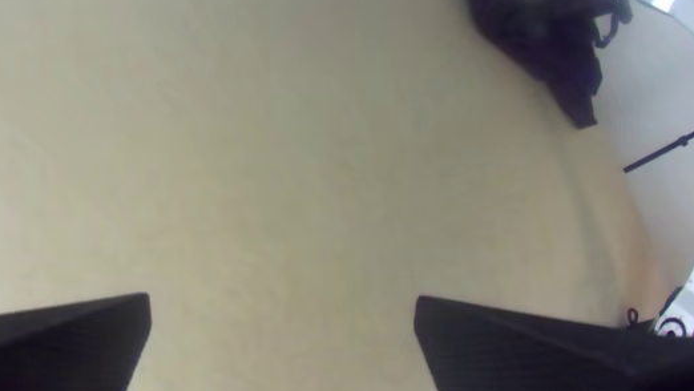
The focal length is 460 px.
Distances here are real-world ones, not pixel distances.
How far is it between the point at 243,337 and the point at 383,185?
19.4 centimetres

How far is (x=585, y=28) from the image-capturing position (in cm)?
62.0

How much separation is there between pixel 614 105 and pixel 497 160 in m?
0.832

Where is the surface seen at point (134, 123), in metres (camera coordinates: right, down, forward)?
(-0.166, -0.058, 0.331)

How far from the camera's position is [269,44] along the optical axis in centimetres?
42.8

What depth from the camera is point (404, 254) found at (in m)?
0.417

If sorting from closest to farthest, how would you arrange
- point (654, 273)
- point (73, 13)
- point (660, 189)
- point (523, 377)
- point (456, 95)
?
1. point (523, 377)
2. point (73, 13)
3. point (456, 95)
4. point (654, 273)
5. point (660, 189)

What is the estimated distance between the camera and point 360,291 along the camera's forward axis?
379 mm

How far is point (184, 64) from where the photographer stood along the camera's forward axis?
14.64 inches

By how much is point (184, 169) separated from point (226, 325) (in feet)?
0.407

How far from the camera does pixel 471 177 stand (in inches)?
19.80

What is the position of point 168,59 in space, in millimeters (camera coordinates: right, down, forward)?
(-153, -120, 365)

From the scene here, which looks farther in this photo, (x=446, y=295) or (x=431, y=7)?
(x=431, y=7)

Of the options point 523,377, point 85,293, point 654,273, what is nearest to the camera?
point 523,377

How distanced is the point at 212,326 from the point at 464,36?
1.689 feet

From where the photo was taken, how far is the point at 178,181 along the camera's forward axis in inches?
13.12

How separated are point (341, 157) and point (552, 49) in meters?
0.428

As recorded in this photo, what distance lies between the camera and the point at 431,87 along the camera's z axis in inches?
20.76

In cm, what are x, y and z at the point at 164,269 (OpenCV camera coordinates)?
(-12.9, 5.3, 30.4)

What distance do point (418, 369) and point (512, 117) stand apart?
371mm

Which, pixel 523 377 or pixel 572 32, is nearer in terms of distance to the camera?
pixel 523 377

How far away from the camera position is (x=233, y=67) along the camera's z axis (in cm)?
39.7
